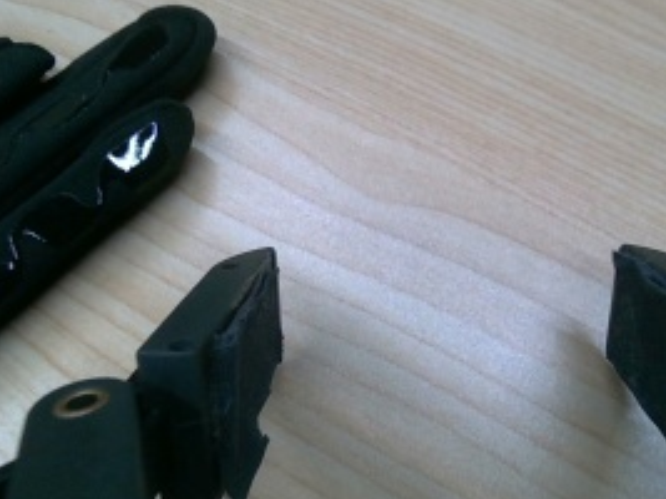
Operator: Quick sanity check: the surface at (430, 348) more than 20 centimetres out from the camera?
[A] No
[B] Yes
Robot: [A]
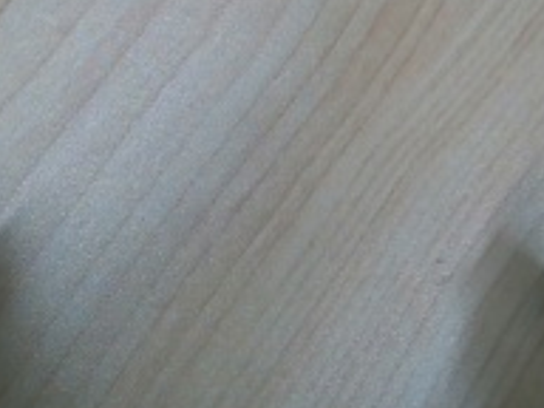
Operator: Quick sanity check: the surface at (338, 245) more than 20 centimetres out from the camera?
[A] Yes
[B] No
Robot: [B]
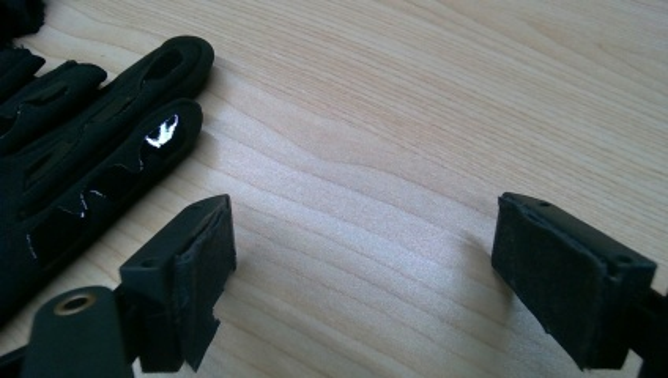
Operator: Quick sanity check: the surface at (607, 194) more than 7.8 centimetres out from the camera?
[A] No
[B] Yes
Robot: [B]
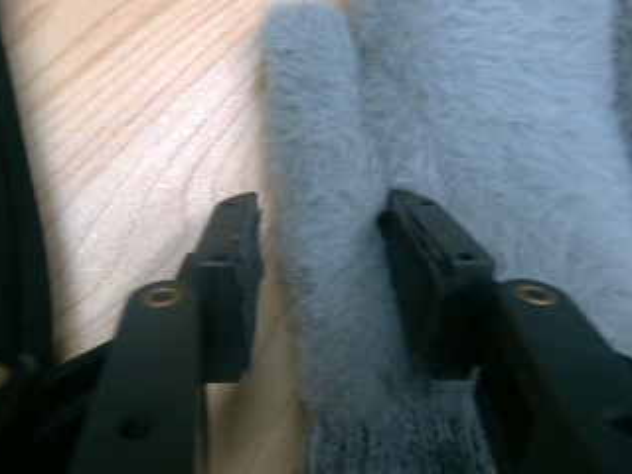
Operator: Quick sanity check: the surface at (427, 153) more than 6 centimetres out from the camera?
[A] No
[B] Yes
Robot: [B]
